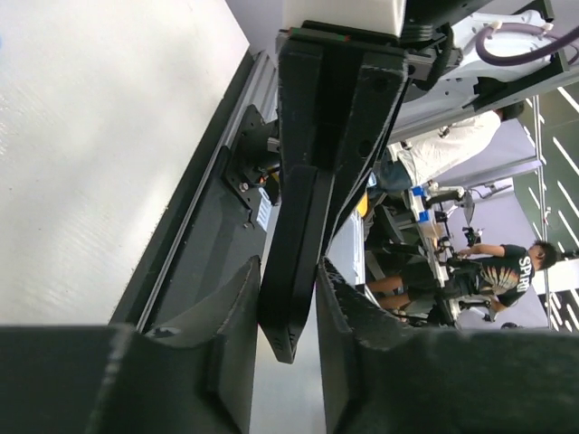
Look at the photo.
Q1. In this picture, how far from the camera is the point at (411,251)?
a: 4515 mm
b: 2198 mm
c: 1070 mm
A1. b

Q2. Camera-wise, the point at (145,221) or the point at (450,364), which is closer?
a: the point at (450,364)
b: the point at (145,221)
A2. a

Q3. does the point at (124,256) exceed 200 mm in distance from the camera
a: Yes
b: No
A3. a

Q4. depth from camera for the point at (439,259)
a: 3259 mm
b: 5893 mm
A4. a

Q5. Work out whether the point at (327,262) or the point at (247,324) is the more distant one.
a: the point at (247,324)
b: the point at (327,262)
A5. b

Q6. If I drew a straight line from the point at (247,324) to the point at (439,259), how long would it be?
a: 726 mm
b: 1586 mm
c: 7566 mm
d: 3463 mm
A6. d

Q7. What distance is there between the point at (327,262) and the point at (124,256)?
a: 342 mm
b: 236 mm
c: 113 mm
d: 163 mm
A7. b

